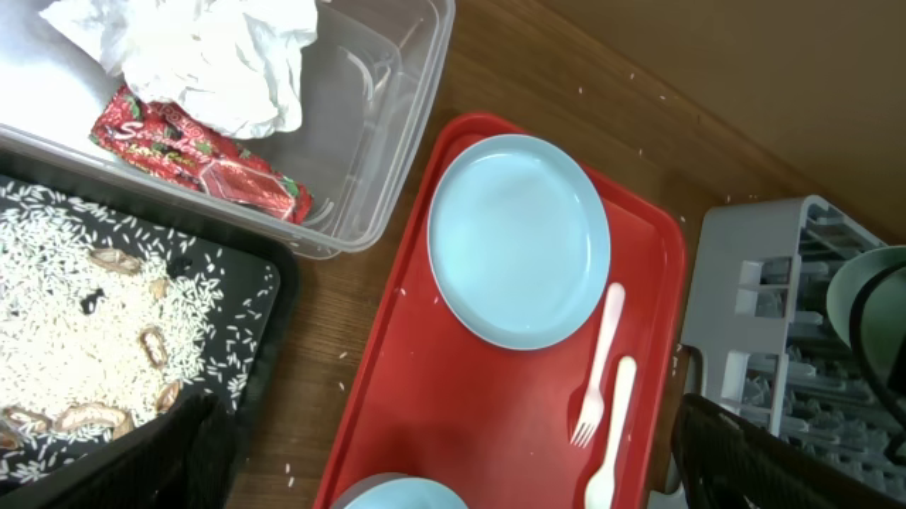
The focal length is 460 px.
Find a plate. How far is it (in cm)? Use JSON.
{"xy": [517, 218], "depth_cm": 40.9}
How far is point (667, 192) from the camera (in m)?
0.497
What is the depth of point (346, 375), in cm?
34.3
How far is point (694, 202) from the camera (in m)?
0.514
